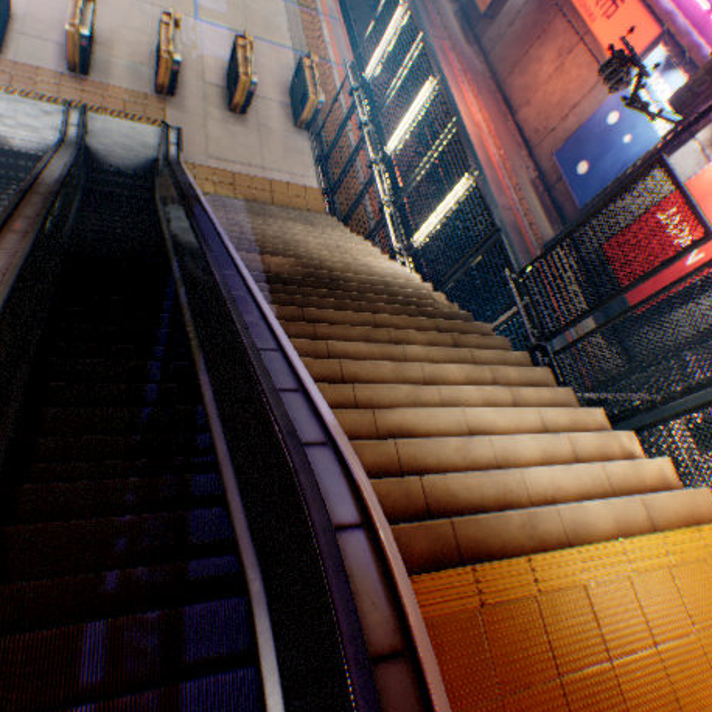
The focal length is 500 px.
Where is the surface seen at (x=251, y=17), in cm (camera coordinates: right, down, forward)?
(-361, -1158, 1605)

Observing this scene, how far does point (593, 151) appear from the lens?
1643 centimetres

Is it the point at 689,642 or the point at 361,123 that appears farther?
the point at 361,123

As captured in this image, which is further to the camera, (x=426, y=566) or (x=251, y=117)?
(x=251, y=117)

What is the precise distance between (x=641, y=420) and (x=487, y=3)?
62.3ft

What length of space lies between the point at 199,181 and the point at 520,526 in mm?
11099

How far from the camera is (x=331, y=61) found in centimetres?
1700

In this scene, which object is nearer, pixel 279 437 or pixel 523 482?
pixel 279 437

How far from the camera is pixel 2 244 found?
168 inches

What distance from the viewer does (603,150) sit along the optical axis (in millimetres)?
16070

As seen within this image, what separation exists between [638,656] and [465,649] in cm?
146

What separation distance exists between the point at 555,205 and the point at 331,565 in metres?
19.1

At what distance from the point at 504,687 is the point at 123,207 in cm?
1048

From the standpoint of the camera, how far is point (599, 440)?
5364mm

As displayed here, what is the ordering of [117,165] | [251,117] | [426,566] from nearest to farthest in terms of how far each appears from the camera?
[426,566] < [117,165] < [251,117]

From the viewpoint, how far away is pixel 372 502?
2610mm

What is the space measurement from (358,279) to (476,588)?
566cm

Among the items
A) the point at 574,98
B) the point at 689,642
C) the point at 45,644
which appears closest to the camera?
the point at 45,644

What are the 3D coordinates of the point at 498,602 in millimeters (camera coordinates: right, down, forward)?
(928, 1613, 3465)

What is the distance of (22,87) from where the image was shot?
10.8 meters

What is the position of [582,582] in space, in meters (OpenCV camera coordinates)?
(1.64, 1.63, 3.84)

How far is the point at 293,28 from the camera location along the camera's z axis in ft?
55.4

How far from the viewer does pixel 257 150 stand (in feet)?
43.7
